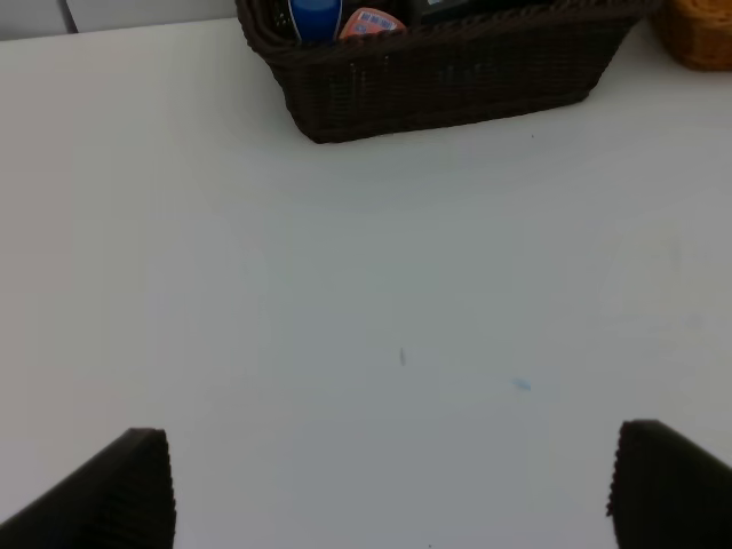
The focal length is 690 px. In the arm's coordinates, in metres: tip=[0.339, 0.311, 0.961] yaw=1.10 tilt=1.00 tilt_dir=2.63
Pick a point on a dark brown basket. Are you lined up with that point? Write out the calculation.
Dark brown basket: at (534, 57)
Where the gripper would land if it went straight down: below the image
Gap right in the image ~ 0.118 m
Gap up in the image ~ 0.336 m
Image right, in the arm's axes = (cos(yaw), sin(yaw)) = (cos(1.10), sin(1.10)) = (0.454, 0.891)
Image up, in the arm's axes = (-sin(yaw), cos(yaw)) = (-0.891, 0.454)
Move = gap right * image right + gap up * image up = 0.118 * (0.454, 0.891) + 0.336 * (-0.891, 0.454) = (-0.246, 0.258) m
Goal = tip + move = (0.339, 0.311) + (-0.246, 0.258) = (0.093, 0.569) m
Length of the move = sqrt((-0.246)**2 + 0.258**2) = 0.356 m
Lined up (within 0.02 m)? 0.356 >= 0.02, so no
